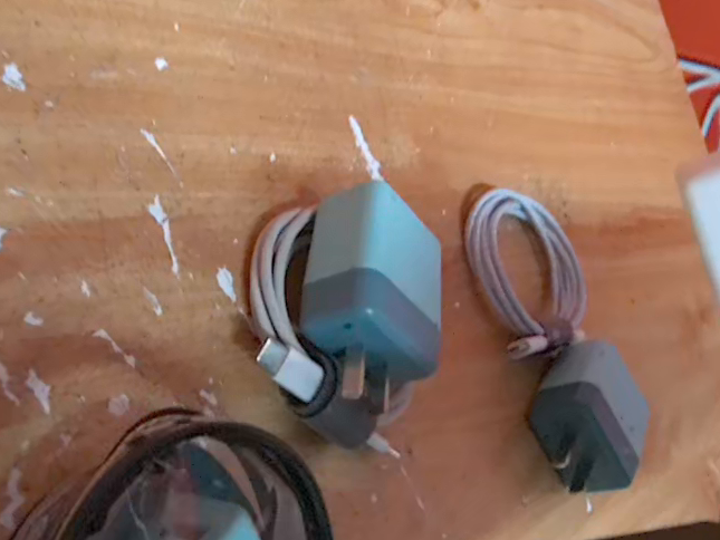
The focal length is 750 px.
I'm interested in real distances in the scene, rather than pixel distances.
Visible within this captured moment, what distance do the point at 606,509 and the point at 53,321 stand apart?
0.260 m

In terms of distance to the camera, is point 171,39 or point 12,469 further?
point 171,39

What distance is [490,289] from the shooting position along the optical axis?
315mm

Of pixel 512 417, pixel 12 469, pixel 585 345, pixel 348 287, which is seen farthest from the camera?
pixel 585 345

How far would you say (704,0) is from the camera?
2.153ft

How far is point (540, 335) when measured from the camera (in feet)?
1.051

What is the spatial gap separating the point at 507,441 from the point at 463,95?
14.3 centimetres

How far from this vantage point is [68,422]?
0.170 metres

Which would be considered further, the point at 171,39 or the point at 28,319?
the point at 171,39

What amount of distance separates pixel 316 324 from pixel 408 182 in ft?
0.340

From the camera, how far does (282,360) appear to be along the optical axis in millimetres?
209

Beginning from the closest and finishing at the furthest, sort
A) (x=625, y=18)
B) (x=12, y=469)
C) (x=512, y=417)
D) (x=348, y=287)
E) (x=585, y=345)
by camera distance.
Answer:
(x=12, y=469), (x=348, y=287), (x=512, y=417), (x=585, y=345), (x=625, y=18)

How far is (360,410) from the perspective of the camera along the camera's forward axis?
22.0cm

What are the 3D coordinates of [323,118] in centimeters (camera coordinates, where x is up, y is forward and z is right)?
(5.1, 27.4, -1.5)

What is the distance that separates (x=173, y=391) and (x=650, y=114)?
406 mm

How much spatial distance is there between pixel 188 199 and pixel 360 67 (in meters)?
0.111

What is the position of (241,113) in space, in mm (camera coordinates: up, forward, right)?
(48, 244, -40)

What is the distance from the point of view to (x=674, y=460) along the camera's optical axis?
0.405 metres

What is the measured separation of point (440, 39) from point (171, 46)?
0.512 feet

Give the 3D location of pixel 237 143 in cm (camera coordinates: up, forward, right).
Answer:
(3.8, 23.8, -4.1)

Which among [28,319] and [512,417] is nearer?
[28,319]

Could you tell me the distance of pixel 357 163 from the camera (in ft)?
0.927

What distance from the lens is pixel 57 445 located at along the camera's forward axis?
0.546ft
